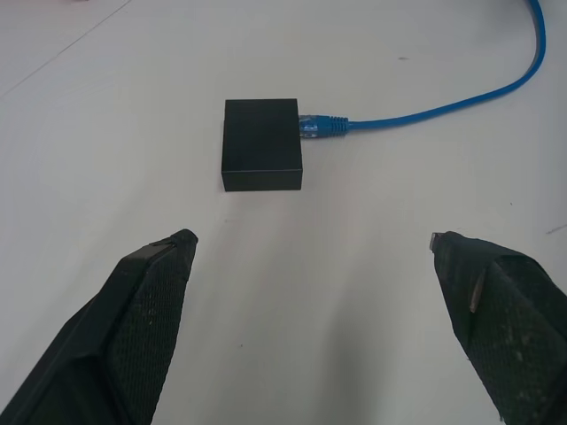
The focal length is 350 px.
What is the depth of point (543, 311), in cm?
6.0
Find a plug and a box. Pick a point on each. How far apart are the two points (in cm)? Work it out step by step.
Plug: pixel (322, 127), depth ≈ 21.4 cm
Box: pixel (263, 142), depth ≈ 19.8 cm
Gap across the image ≈ 3.7 cm
Depth gap = 21.4 - 19.8 = 1.6 cm
Total distance = √(gap across the image² + depth gap²) = √(3.7² + 1.6²) = 4.0 cm
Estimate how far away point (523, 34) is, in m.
0.27
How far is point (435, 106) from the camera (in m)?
0.23
